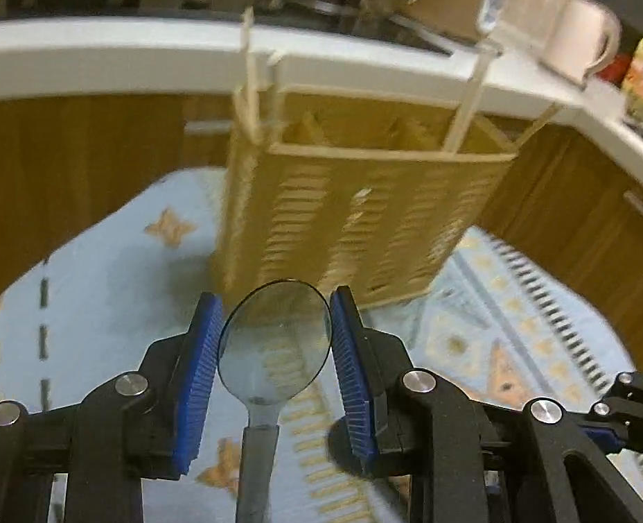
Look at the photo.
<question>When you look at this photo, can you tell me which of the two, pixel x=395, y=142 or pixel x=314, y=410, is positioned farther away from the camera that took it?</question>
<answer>Pixel x=395, y=142.</answer>
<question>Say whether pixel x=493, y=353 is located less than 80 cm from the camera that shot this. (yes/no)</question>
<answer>Yes.</answer>
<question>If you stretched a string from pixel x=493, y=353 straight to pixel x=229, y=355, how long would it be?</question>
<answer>28.0 cm.</answer>
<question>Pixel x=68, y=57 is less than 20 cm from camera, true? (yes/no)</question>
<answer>No.</answer>
